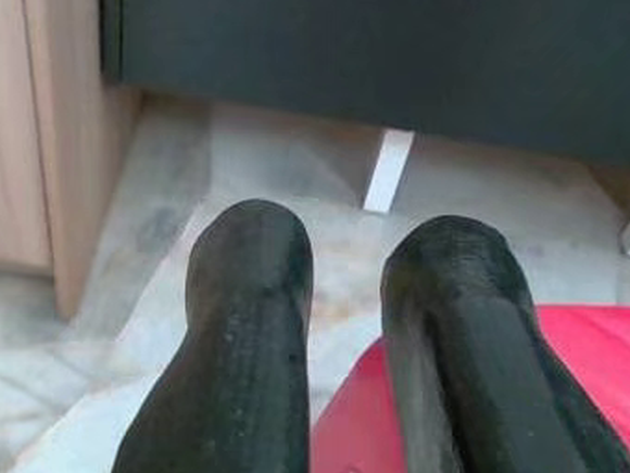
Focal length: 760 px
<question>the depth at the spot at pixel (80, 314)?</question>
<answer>The camera is separated from the spot at pixel (80, 314) by 87.6 centimeters.</answer>
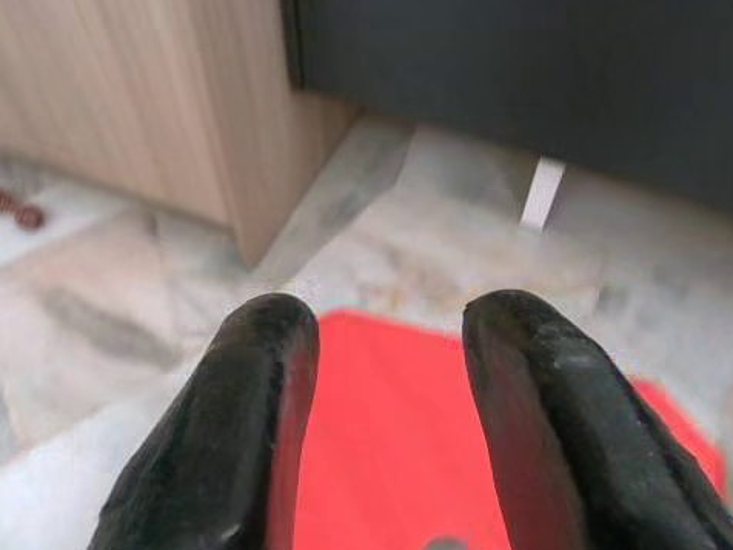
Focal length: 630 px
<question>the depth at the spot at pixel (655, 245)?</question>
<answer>The camera is separated from the spot at pixel (655, 245) by 97.9 centimeters.</answer>
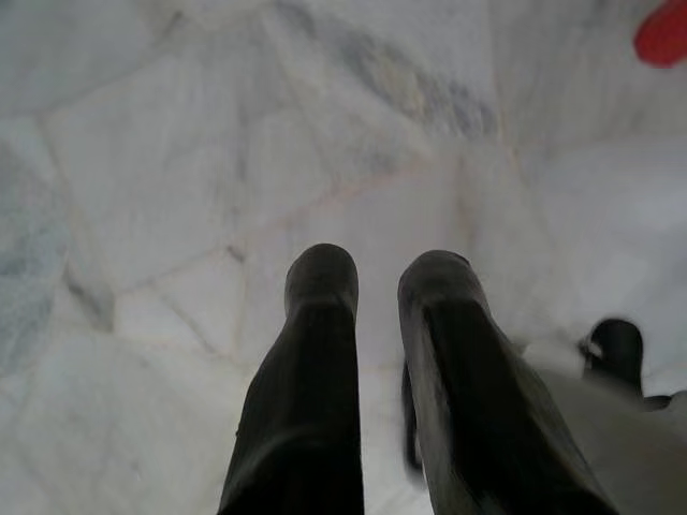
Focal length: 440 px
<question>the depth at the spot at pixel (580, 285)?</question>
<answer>The camera is separated from the spot at pixel (580, 285) by 62.8 centimeters.</answer>
